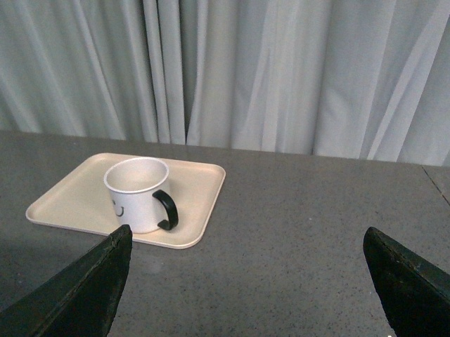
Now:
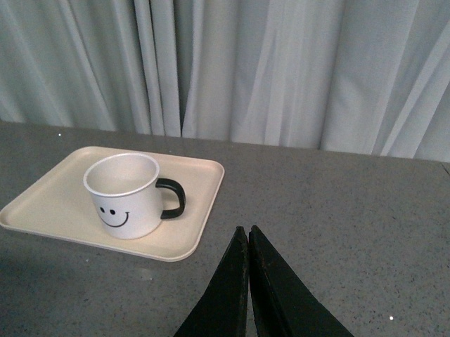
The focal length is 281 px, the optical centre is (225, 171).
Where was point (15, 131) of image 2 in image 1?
[34, 140]
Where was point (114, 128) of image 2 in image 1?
[124, 137]
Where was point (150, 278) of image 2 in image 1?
[161, 263]
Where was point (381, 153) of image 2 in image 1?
[367, 157]
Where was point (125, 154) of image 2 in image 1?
[138, 158]
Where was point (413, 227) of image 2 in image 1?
[393, 220]
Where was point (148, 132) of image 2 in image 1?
[156, 140]
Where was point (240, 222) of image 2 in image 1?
[239, 216]
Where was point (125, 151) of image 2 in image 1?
[137, 156]
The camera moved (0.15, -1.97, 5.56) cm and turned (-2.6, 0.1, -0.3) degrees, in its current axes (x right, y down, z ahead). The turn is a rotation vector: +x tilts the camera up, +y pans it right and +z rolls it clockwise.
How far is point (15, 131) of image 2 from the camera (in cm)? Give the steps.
In image 1: (34, 140)
Lens distortion: small
Corrected for the turn = (34, 140) rotated by (2.6, -0.1, 0.3) degrees = (32, 126)
Shift in x = 32 - 15 = 17 px
Pixels from centre = 32 - 225 = -193 px
Depth = (focal length × move right - pixels from centre × move ahead) / shift = (281 × 0.15 - (-193) × 5.56) / 17 = (42.15 - (-1073.08)) / 17 = 1115.23 / 17 = 65.6 cm
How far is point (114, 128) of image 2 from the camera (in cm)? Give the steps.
In image 1: (124, 137)
Lens distortion: small
Corrected for the turn = (124, 137) rotated by (2.6, -0.1, 0.3) degrees = (123, 123)
Shift in x = 123 - 114 = 9 px, too small to triangulate
Depth by eye ≈ 65.8 cm
